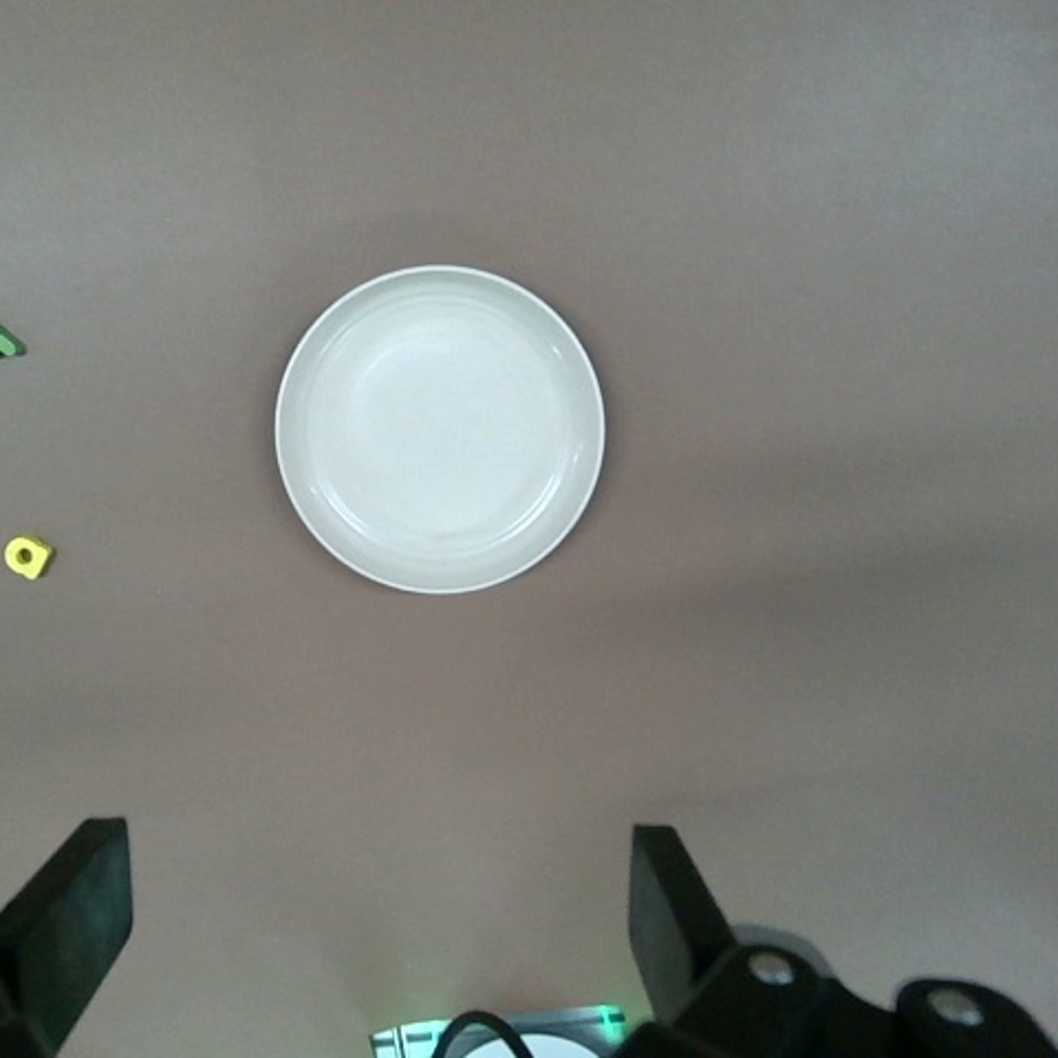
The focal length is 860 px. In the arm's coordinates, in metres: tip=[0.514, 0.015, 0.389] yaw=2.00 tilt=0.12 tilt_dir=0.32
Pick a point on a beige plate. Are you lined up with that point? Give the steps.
Beige plate: pixel (439, 430)
Spot straight below the gripper: (428, 484)
Offset right in the image: about 0.007 m
Offset up in the image: about 0.034 m
Image right, in the arm's axes = (cos(yaw), sin(yaw)) = (cos(2.00), sin(2.00)) = (-0.416, 0.909)
Image up, in the arm's axes = (-sin(yaw), cos(yaw)) = (-0.909, -0.416)
Move = offset right * image right + offset up * image up = 0.007 * (-0.416, 0.909) + 0.034 * (-0.909, -0.416) = (-0.034, -0.008) m
Goal = tip + move = (0.514, 0.015) + (-0.034, -0.008) = (0.480, 0.007) m
Length of the move = sqrt((-0.034)^2 + (-0.008)^2) = 0.035 m
Lined up (within 0.02 m)? 0.035 >= 0.02, so no
